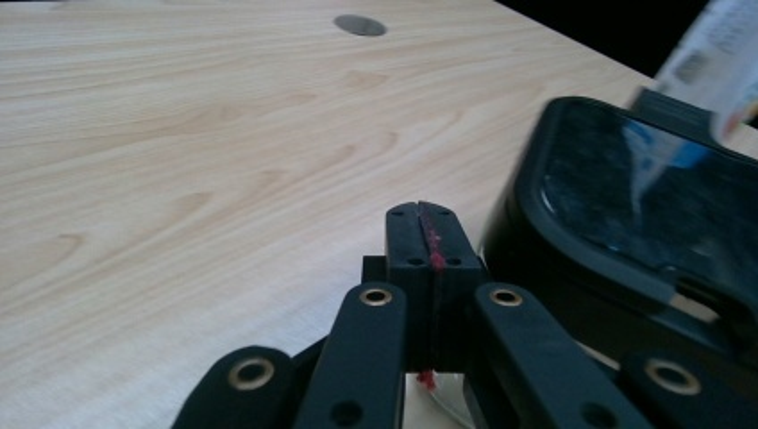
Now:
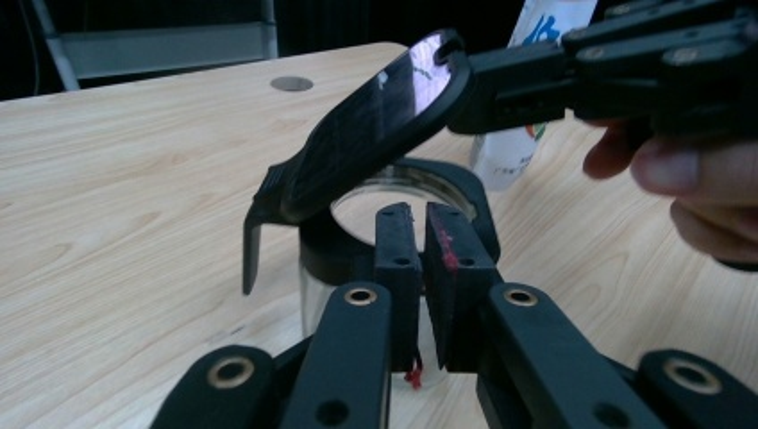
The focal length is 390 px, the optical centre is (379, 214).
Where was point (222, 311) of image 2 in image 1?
hidden
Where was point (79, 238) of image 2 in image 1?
[95, 227]
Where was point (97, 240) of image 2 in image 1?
[122, 232]
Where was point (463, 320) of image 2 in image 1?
on the gripper
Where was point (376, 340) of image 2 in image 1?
on the gripper
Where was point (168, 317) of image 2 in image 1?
hidden
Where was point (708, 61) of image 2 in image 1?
out of view
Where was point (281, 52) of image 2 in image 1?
out of view
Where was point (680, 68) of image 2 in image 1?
out of view
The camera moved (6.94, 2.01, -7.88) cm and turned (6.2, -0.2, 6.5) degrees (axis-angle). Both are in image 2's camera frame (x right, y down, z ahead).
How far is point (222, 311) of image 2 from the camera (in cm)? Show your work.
Match in image 1: hidden, so can't triangulate
Depth by eye ≈ 20.3 cm
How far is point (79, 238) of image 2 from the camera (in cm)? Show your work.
Match in image 1: (95, 227)
Lens distortion: small
Without the rotation = (95, 227) rotated by (-6.2, 0.2, -6.5) degrees = (99, 302)
Disparity in y = 302 - 238 = 64 px
Pixels from centre = 302 - 214 = 88 px
Depth = (focal length · move down - pixels from centre · move ahead) / disparity = (390 · 2.01 - 88 · (-7.88)) / 64 = (783.9 - (-693.44)) / 64 = 1477.34 / 64 = 23.1 cm
